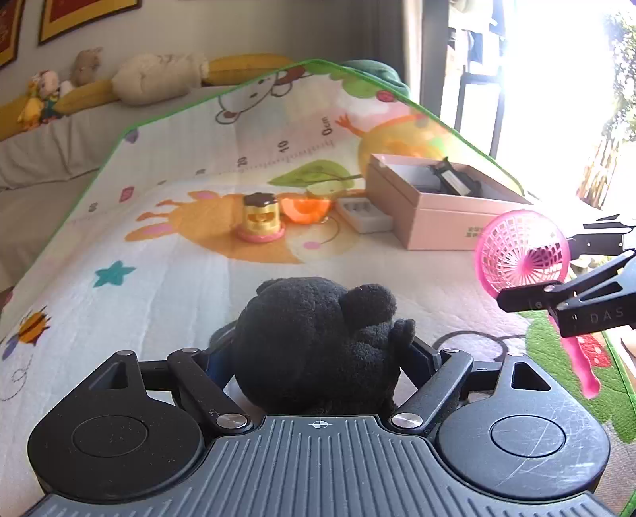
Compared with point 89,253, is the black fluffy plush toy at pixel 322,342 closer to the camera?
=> Yes.
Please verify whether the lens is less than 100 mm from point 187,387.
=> Yes.
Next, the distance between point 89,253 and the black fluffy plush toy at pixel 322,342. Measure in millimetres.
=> 327 mm.
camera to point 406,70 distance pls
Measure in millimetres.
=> 774 mm.
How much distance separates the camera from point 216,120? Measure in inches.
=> 26.8 in.
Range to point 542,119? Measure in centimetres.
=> 184.4 cm.
